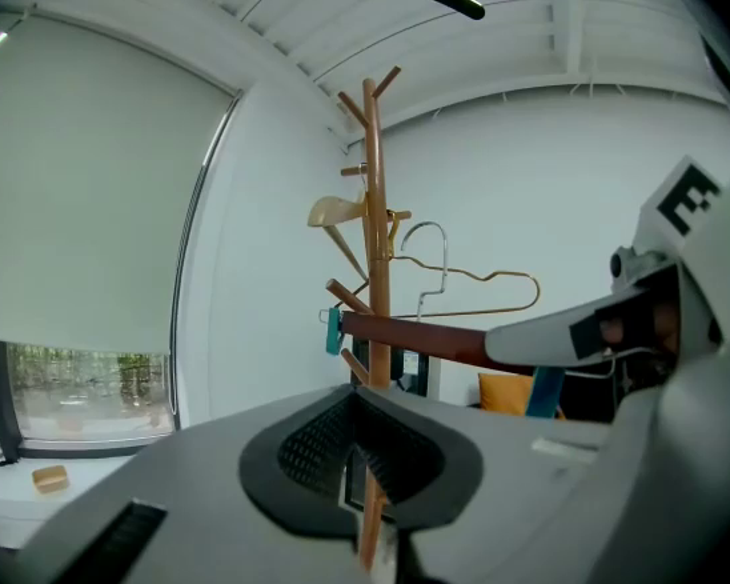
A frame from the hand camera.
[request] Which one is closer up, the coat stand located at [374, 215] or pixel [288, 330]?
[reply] The coat stand located at [374, 215] is nearer the lens.
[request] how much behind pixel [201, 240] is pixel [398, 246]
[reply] Close to 71.9 cm.
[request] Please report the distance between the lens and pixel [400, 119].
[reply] Maybe 134.5 cm.
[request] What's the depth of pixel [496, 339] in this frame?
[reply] Pixel [496, 339] sits about 12.1 cm away.
